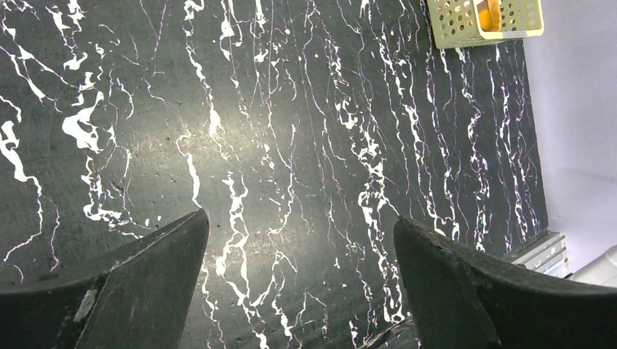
### Depth of point (x=388, y=206) from the viewer?
approx. 48.0 centimetres

### Okay, point (x=67, y=179) versus point (x=519, y=129): which one's closer to the camera?
point (x=67, y=179)

### From where this photo was taken, how far away is point (x=295, y=183)?
approx. 40.1 centimetres

### Give the depth of point (x=379, y=79) relative to the camera.
approx. 47.6 centimetres

